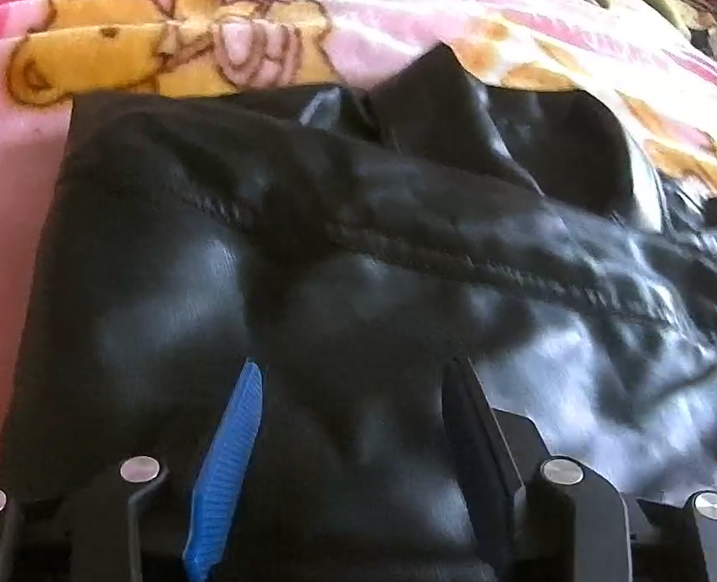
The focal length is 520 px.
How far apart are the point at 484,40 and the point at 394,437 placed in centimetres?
36.6

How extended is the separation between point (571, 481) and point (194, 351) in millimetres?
97

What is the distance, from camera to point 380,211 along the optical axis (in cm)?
17.6

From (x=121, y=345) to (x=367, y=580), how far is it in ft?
0.28

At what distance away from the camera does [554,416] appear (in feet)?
0.52

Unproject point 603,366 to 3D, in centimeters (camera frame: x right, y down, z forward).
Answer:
(9.2, 3.0, 18.0)

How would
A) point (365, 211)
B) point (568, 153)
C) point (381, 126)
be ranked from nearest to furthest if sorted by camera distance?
point (365, 211) < point (381, 126) < point (568, 153)

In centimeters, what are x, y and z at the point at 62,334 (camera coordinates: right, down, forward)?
(-8.0, 1.3, 12.5)

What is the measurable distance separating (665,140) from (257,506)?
445 millimetres

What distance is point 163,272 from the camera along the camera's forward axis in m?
0.14

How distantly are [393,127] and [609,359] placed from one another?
0.14 meters

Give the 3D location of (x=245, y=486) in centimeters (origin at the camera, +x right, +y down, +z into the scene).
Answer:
(-2.7, 4.7, 11.7)

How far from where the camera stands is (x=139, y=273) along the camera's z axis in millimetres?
139

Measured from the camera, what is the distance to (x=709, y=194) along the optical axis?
369 mm

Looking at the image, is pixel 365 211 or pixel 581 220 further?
pixel 581 220

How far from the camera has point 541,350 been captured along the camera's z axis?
173 mm

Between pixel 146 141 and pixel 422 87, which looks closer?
pixel 146 141

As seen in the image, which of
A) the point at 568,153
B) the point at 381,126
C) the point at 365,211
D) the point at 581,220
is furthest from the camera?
the point at 568,153

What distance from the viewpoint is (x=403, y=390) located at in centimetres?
14.6

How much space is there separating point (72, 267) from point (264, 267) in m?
0.06

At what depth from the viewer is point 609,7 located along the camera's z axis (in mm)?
690

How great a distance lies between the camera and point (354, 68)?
1.001ft

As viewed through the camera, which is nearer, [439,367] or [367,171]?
[439,367]
